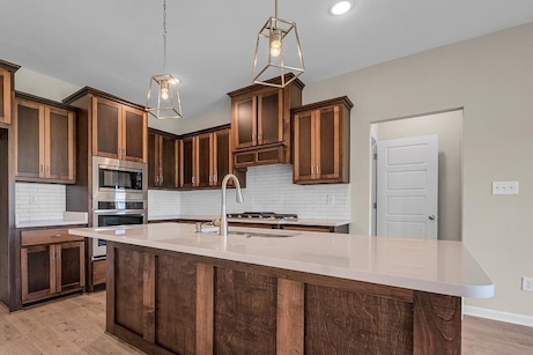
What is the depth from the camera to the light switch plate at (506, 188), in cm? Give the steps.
Edge pixels: (491, 188), (519, 187)
Physical size across the view ≈ 26.7 cm
Size in pixels = √((519 − 491)² + (188 − 187)²) = 28 px
Focal length ≈ 290 px
Depth = focal length × physical size ÷ size in pixels = 290 × 26.7 ÷ 28 = 276.5 cm
